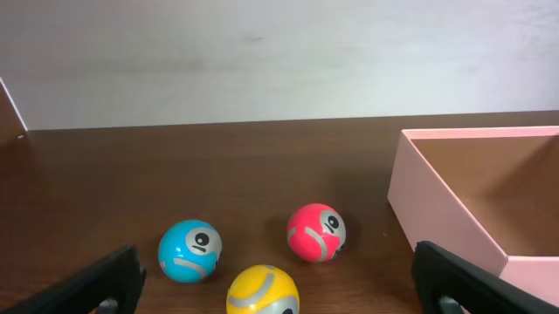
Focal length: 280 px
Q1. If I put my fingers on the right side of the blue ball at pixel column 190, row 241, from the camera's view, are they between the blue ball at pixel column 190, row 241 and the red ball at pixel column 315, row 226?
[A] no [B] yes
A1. B

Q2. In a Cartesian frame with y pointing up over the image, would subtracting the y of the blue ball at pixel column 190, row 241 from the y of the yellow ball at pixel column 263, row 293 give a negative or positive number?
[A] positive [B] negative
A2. B

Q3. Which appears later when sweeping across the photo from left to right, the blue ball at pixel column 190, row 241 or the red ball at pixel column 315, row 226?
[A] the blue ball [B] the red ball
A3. B

